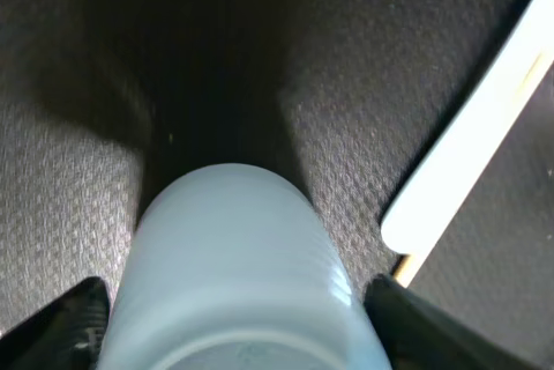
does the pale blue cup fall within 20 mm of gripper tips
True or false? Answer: false
